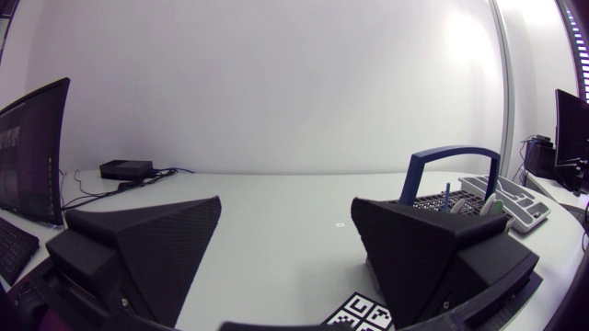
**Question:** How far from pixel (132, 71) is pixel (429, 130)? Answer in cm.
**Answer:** 138.9cm.

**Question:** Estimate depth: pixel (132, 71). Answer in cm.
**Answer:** 70.6cm.

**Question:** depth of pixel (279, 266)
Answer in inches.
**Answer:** 12.3in.

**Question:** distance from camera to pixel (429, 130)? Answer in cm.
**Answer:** 80.9cm.

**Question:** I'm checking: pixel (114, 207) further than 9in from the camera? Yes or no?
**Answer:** Yes.

